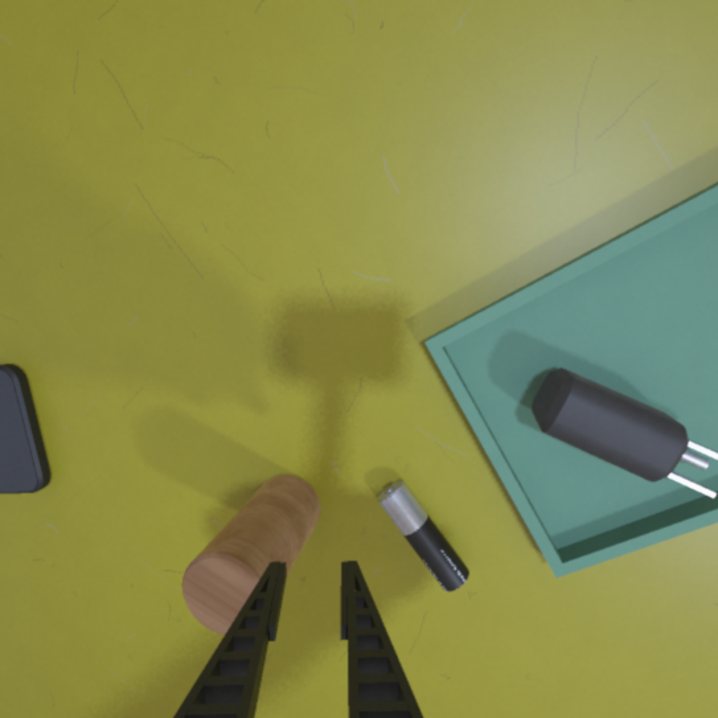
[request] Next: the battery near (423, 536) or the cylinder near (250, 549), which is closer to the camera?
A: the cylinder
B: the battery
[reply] A
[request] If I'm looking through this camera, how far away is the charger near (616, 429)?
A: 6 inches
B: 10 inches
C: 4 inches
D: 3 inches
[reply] A
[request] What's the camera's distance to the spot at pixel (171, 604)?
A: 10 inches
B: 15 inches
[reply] A
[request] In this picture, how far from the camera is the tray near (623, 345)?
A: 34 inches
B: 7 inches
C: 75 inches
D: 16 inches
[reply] B
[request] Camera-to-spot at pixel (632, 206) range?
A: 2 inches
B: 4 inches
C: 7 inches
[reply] C
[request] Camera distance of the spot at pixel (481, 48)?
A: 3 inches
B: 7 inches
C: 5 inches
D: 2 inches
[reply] B
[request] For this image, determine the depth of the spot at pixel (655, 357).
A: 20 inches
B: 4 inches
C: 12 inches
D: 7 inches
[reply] D
